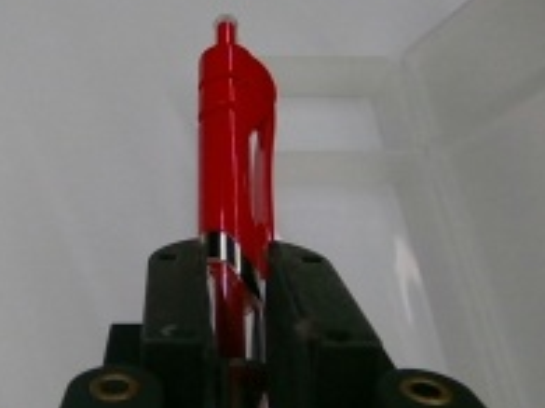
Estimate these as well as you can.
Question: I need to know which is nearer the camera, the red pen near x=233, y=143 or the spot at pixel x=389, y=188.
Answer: The red pen near x=233, y=143 is the nearer one.

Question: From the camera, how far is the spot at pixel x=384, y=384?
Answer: Approximately 6.7 cm.

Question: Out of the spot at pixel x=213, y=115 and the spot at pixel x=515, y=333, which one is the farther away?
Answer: The spot at pixel x=515, y=333 is further.

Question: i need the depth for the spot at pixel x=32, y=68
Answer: That's 22.4 cm.

